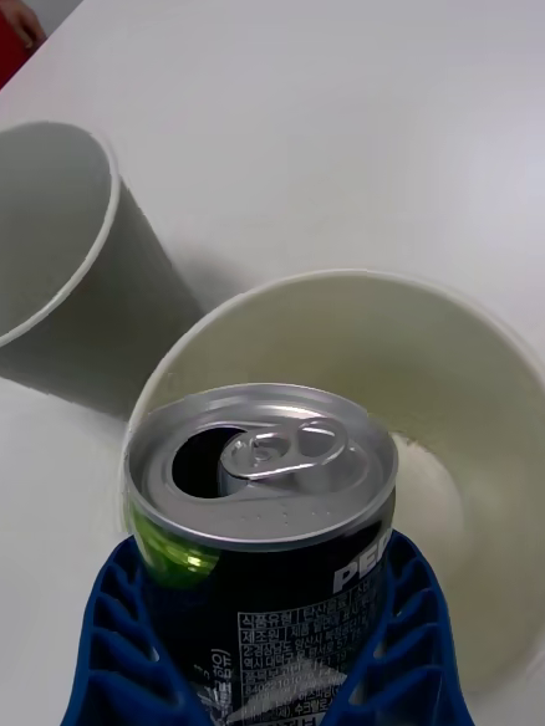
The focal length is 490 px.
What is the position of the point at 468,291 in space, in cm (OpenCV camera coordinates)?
(19.1, -7.0, 48.1)

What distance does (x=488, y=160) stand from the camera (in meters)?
0.531

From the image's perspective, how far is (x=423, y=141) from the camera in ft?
1.847

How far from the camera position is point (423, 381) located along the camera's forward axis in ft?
1.055

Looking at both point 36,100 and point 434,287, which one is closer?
point 434,287

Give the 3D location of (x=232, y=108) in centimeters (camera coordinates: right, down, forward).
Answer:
(-5.5, -34.6, 67.0)

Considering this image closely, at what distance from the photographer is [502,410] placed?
0.280 m

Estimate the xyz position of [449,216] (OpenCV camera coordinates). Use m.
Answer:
(0.185, -0.152, 0.515)

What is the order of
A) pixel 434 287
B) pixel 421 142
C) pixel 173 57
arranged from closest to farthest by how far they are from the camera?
pixel 434 287, pixel 421 142, pixel 173 57

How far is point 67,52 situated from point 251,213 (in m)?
0.559

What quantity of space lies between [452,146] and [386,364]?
356 mm

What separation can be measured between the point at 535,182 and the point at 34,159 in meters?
0.480

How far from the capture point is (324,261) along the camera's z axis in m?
0.534

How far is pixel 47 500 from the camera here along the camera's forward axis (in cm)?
50.6

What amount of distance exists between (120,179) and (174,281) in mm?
120

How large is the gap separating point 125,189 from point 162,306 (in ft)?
0.318

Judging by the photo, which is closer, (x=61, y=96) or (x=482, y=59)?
(x=482, y=59)

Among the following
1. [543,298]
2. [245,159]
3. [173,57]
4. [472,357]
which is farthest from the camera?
[173,57]

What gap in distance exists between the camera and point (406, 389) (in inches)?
13.59

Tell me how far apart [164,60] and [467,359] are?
28.71 inches

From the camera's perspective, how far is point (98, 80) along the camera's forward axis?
787 millimetres

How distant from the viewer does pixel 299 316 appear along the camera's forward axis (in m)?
0.289

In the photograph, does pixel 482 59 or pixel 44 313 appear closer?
pixel 44 313
